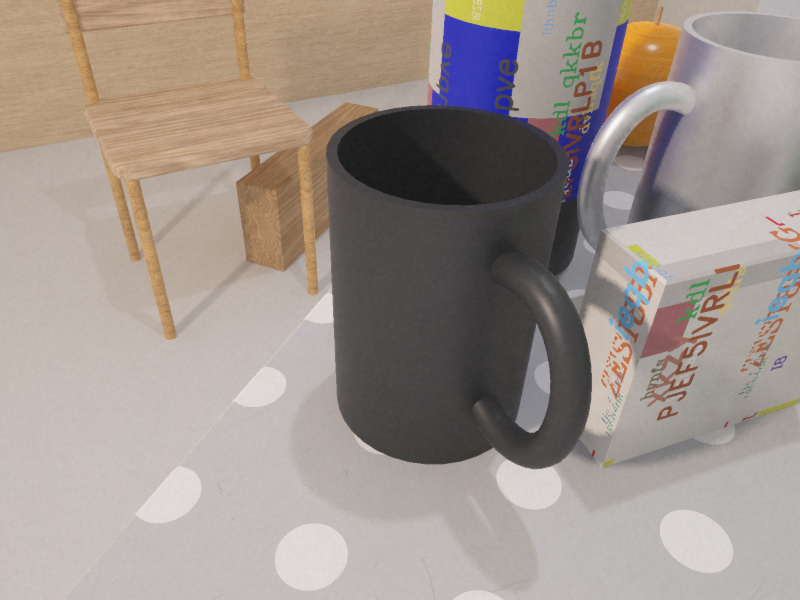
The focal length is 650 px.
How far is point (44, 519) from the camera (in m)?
1.186
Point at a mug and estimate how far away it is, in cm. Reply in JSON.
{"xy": [446, 283], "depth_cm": 16.7}
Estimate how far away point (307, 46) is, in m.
2.711
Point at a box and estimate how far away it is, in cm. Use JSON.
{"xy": [692, 324], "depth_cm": 18.2}
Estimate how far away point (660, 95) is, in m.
0.229
